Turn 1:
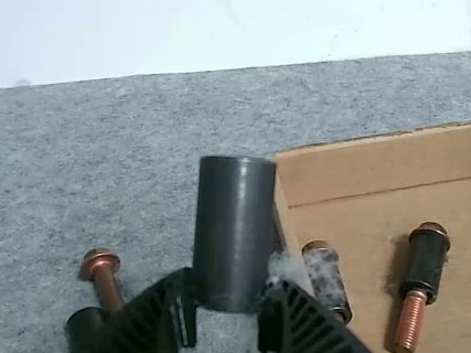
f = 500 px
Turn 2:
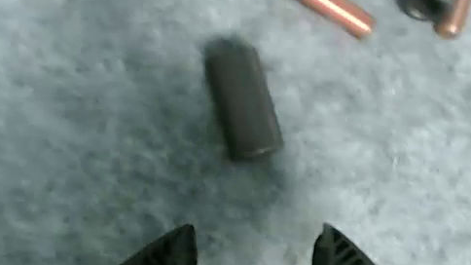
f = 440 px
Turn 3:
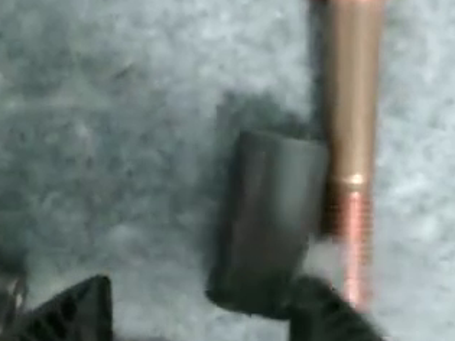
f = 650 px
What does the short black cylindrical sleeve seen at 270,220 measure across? Just about 1.8 cm.
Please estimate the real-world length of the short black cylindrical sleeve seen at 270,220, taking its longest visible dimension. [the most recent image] About 3.4 cm, I think.
